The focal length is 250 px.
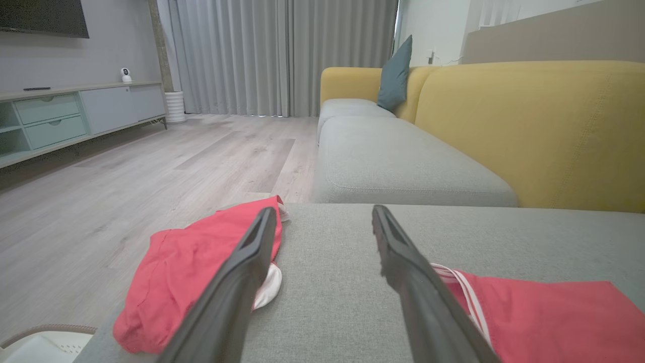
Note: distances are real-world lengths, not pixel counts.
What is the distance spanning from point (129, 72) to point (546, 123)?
3.38m

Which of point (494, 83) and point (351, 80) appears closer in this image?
point (494, 83)

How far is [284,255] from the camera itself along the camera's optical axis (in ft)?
1.13

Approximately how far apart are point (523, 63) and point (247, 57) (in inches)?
136.59

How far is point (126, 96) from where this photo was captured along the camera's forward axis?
6.975 feet

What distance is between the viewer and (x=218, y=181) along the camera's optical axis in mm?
1480

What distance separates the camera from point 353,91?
8.930 ft

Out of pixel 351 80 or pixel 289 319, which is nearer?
pixel 289 319

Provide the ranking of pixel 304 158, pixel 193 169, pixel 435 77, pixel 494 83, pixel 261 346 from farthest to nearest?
pixel 304 158 > pixel 193 169 > pixel 435 77 > pixel 494 83 > pixel 261 346

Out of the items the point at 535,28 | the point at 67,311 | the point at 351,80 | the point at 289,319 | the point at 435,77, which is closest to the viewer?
the point at 289,319

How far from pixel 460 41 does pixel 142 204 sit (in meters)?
2.20

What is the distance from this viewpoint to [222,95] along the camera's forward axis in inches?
143.34

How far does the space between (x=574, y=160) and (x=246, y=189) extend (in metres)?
1.34

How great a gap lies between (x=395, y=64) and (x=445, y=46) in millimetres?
444

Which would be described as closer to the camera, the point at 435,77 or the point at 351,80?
the point at 435,77

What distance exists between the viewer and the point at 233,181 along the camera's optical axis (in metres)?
1.50

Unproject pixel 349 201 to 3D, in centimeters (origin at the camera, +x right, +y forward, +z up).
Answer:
(7.2, 66.3, -2.3)

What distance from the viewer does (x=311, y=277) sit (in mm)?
308

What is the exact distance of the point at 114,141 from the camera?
7.423 ft

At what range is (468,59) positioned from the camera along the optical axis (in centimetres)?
156.5

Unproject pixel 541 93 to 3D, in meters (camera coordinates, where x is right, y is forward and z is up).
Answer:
(0.612, 0.662, 0.280)

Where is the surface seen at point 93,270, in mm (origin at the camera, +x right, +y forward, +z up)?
(-777, 801, -265)

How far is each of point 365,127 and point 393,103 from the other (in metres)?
0.80
